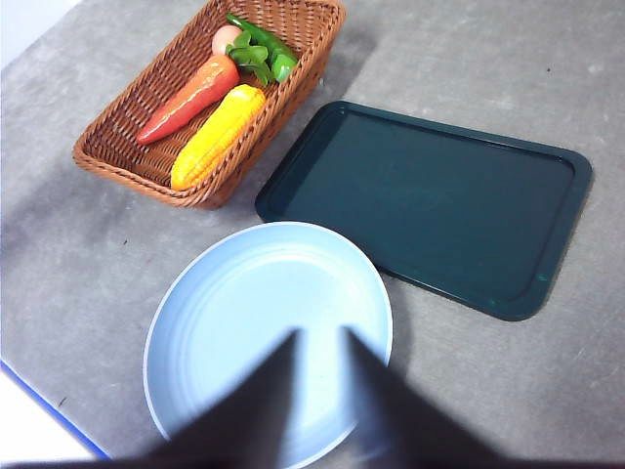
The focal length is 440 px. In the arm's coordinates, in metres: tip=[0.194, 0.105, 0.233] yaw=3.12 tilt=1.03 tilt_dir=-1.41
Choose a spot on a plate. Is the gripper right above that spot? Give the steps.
Plate: pixel (206, 304)
Going straight down, the gripper lands at: (412, 465)
Gap right in the image ≈ -0.163 m
Gap up in the image ≈ 0.132 m
Image right, in the arm's axes = (cos(yaw), sin(yaw)) = (cos(3.12), sin(3.12)) = (-1.000, 0.022)
Image up, in the arm's axes = (-sin(yaw), cos(yaw)) = (-0.022, -1.000)
Move = gap right × image right + gap up × image up = -0.163 × (-1.000, 0.022) + 0.132 × (-0.022, -1.000) = (0.160, -0.136) m
Target = tip + move = (0.194, 0.105) + (0.160, -0.136) = (0.354, -0.031) m
Distance to move = √(0.160² + (-0.136)²) = 0.210 m
Lined up (within 0.02 m)? 0.210 ≥ 0.02, so no
